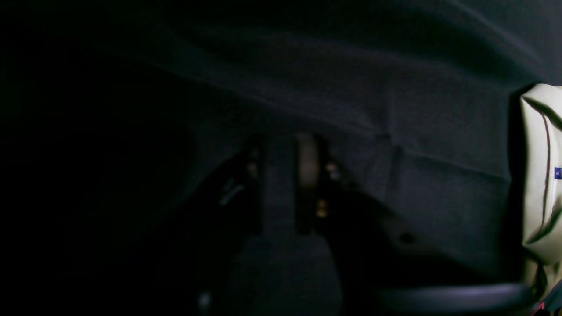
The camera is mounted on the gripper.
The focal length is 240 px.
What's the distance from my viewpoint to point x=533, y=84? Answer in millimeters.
About 244 mm.
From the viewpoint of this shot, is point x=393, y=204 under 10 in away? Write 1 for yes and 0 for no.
1
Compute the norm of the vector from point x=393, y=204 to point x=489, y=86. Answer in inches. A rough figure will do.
About 6 in.
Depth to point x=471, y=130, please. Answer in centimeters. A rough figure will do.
About 22 cm.
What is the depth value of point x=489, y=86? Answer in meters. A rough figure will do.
About 0.22 m.
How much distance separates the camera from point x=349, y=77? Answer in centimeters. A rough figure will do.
About 18 cm.
